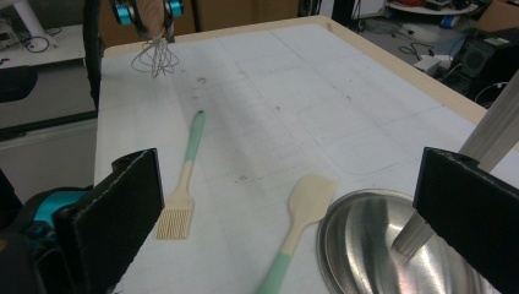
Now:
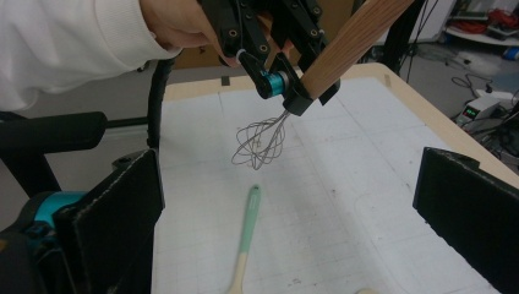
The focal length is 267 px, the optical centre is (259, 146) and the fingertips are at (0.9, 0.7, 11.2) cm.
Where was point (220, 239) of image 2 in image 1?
[165, 156]
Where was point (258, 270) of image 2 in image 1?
[205, 173]
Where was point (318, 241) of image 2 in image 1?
[264, 146]
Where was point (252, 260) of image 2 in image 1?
[198, 167]
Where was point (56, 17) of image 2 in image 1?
out of view
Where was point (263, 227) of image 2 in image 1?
[209, 141]
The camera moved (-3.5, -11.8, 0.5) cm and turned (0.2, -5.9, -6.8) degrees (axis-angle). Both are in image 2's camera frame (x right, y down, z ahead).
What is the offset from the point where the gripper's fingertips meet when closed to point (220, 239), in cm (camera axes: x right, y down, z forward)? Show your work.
Same point in image 1: (165, 156)
Lens distortion: small
Corrected for the turn = (165, 156) rotated by (-0.2, 5.9, 6.8) degrees = (194, 147)
Shift in y = 147 - 239 = -92 px
Pixels from centre = 147 - 146 = 1 px
Depth = (focal length * move down - pixels from centre * move ahead) / shift = (267 * (-11.8) - 1 * 0.5) / (-92) = (-3150.6 - 0.5) / (-92) = -3151.1 / (-92) = 34.3 cm
Right of the camera = (x - centre x) * depth / focal length = (220 - 259) * 34.3 / 267 = -5.0 cm
Down from the camera = (y - centre y) * depth / focal length = (239 - 146) * 34.3 / 267 = 11.9 cm
Offset = (right, down, depth) - fingertips = (-5.0, 11.9, 34.3) - (0.9, 0.7, 11.2) = (-5.9, 11.2, 23.1) cm
If I closed now, would that point be between the fingertips? no
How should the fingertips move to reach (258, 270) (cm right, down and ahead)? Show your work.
Same point in image 1: (205, 173)
Lens distortion: small
Corrected for the turn = (205, 173) rotated by (-0.2, 5.9, 6.8) degrees = (230, 169)
Shift in y = 169 - 270 = -101 px
Pixels from centre = 169 - 146 = 23 px
Depth = (focal length * move down - pixels from centre * move ahead) / shift = (267 * (-11.8) - 23 * 0.5) / (-101) = (-3150.6 - 11.5) / (-101) = -3162.1 / (-101) = 31.3 cm
Right of the camera = (x - centre x) * depth / focal length = (258 - 259) * 31.3 / 267 = -0.1 cm
Down from the camera = (y - centre y) * depth / focal length = (270 - 146) * 31.3 / 267 = 14.5 cm
Offset = (right, down, depth) - fingertips = (-0.1, 14.5, 31.3) - (0.9, 0.7, 11.2) = (-1.0, 13.8, 20.1) cm
If I closed now, would that point be between the fingertips? no
